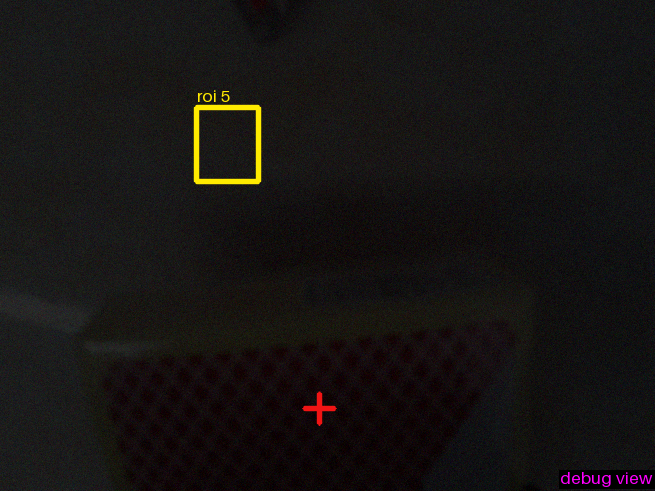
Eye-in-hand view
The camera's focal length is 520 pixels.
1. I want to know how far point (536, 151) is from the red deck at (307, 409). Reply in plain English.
A straight line from point (536, 151) to the red deck at (307, 409) would be 68 mm long.
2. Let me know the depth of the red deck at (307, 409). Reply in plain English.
As far as I can tell, the red deck at (307, 409) is 71 mm from the camera.
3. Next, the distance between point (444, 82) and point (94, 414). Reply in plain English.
From point (444, 82) to point (94, 414) it is 85 mm.
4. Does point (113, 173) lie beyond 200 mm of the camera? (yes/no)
No
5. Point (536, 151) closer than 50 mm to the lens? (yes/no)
No
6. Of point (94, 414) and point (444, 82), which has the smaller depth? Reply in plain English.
Of point (94, 414) and point (444, 82), the camera is closer to point (94, 414).
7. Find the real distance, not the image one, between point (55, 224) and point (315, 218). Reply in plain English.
The distance from point (55, 224) to point (315, 218) is 56 mm.
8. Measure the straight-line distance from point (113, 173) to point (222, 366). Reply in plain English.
Point (222, 366) lies at a distance from point (113, 173) of about 55 mm.
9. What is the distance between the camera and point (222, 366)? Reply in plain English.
The camera is separated from point (222, 366) by 69 mm.
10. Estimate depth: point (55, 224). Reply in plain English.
The range from the camera to point (55, 224) is 106 mm.
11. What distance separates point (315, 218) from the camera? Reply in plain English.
The estimated depth of point (315, 218) from the camera is 104 mm.
